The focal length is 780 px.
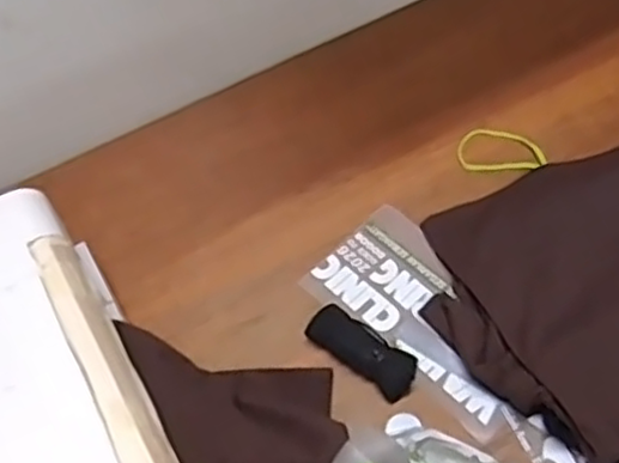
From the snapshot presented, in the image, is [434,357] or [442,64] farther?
[442,64]

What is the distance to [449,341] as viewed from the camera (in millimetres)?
839

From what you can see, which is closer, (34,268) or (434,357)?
(34,268)

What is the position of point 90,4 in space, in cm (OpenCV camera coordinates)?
(-31.5, -33.4, 121.4)

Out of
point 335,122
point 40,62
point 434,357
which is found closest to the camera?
point 434,357

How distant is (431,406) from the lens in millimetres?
808

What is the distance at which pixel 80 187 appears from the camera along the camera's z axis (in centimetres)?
100.7

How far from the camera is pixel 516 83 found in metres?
1.04

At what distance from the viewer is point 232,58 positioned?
1.26 meters

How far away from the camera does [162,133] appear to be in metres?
1.06

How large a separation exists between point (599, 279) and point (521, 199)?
144 millimetres

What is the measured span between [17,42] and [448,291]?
0.76m

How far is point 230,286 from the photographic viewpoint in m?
0.92

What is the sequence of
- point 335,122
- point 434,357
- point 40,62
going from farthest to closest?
point 40,62
point 335,122
point 434,357

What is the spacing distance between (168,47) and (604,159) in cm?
68.7

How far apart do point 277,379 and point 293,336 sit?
0.165 ft

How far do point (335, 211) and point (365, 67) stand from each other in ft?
0.85

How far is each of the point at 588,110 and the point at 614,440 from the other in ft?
1.54

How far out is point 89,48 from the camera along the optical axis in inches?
49.20

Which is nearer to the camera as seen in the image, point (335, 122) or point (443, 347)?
point (443, 347)

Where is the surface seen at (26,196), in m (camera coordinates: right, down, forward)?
(-0.270, -0.033, 0.809)

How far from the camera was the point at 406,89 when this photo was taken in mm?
1063

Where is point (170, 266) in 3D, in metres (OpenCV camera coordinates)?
(-0.158, 0.041, 0.943)
